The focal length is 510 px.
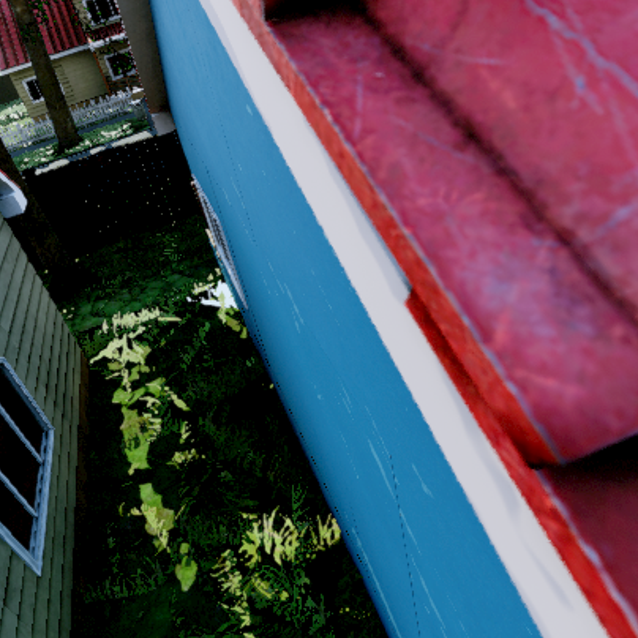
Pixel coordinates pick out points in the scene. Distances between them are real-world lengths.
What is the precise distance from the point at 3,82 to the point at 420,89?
158 feet

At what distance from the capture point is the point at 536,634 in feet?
4.54

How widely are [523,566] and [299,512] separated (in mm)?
5929

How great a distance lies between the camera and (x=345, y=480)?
12.5 feet

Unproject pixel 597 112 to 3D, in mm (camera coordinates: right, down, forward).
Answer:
(189, -144, 367)

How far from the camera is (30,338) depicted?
657 centimetres

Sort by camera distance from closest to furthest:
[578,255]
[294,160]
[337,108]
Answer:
[578,255]
[337,108]
[294,160]

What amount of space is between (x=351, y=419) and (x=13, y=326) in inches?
214

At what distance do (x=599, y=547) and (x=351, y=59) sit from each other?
429 mm

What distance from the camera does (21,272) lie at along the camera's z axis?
7.03 metres

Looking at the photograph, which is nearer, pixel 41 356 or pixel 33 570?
pixel 33 570

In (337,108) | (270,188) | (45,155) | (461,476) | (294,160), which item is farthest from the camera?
(45,155)

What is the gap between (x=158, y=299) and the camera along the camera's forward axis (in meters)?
10.3

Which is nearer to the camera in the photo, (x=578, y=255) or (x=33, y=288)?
(x=578, y=255)

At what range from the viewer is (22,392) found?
5.78m

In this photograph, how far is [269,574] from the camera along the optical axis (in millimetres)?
5590

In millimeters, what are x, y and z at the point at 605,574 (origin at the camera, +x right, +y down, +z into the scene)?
(163, 146, 332)

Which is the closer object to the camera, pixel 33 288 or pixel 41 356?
pixel 41 356

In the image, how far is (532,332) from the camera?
0.35 meters

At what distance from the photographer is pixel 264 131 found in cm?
205

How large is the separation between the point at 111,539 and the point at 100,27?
29302mm

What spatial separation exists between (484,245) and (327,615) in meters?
5.55

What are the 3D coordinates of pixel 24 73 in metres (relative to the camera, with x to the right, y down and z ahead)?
(-17.19, -14.37, 26.47)
